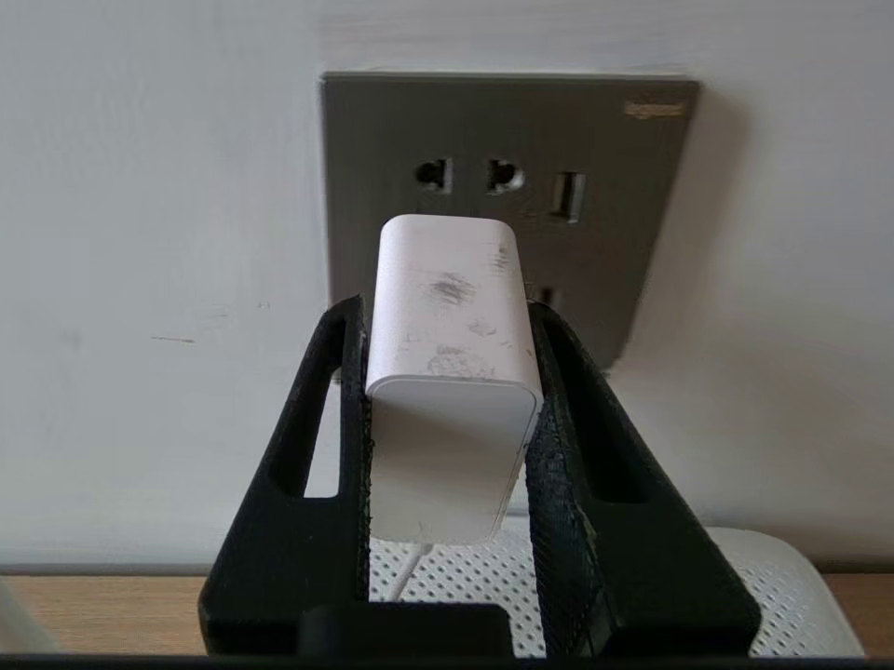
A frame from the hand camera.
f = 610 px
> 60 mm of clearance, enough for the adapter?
yes
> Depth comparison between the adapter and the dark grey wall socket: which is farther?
the dark grey wall socket
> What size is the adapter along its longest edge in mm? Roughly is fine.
67 mm
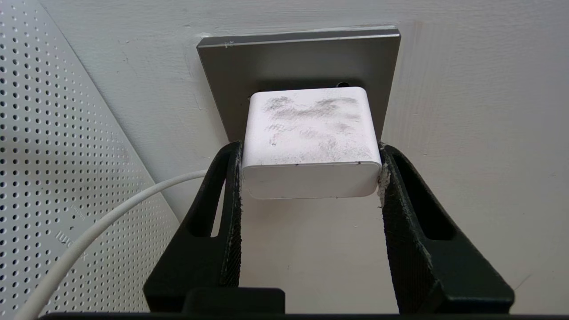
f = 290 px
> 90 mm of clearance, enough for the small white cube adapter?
yes
